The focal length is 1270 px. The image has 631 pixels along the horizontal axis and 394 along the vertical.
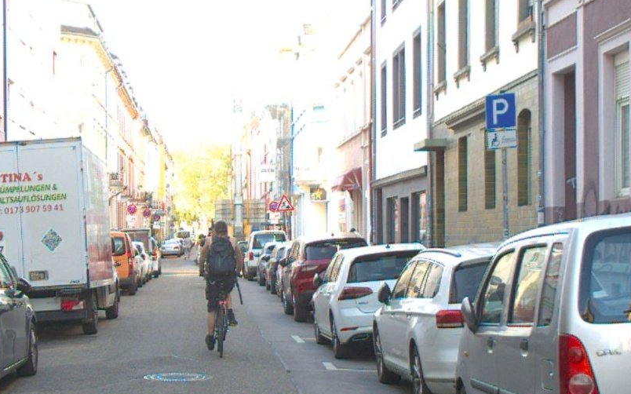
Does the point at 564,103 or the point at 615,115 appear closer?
the point at 615,115

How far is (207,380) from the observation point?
13528 mm

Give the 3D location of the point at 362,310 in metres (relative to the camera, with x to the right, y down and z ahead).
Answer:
(0.63, 1.45, 17.12)

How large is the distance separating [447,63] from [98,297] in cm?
1021

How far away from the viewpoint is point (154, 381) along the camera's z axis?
43.6 ft

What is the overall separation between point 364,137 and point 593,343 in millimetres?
38766

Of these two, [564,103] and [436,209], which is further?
[436,209]

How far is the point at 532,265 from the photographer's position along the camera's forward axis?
733 centimetres

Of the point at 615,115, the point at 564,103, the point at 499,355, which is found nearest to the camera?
the point at 499,355

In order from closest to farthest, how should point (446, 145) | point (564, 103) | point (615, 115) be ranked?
point (615, 115), point (564, 103), point (446, 145)

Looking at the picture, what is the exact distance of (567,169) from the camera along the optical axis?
830 inches

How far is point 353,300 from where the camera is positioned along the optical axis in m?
17.2

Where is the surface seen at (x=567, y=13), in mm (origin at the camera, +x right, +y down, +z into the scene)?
(3937, -2741, 20389)

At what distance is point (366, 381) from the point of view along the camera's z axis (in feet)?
45.6

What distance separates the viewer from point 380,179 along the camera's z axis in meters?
40.5

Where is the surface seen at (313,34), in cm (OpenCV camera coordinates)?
(-17, -912, 7523)

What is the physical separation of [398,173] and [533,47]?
14.6 metres

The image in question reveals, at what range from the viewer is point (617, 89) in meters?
18.3

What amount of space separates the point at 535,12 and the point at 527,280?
591 inches

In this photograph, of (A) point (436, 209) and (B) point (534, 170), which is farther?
(A) point (436, 209)

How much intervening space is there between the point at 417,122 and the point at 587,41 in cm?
1539

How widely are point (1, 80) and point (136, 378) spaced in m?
26.3

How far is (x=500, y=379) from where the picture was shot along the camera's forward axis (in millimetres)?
8229
